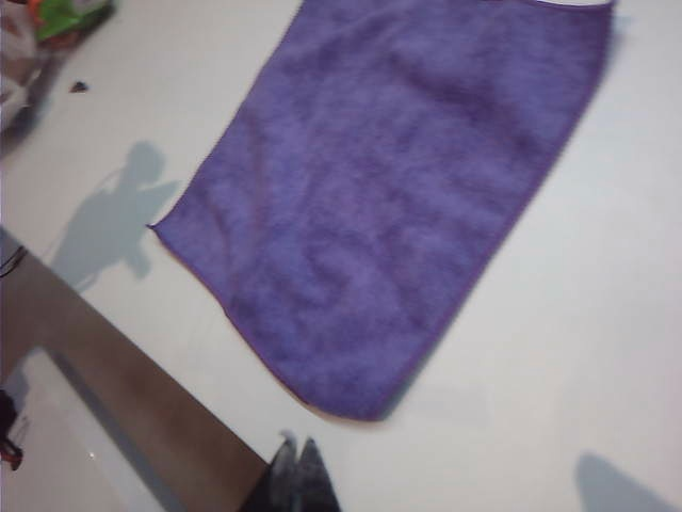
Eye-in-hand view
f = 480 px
the cloth @ x=394, y=138 horizontal side vs hand: Right
distance camera to the cloth @ x=394, y=138: 347 mm
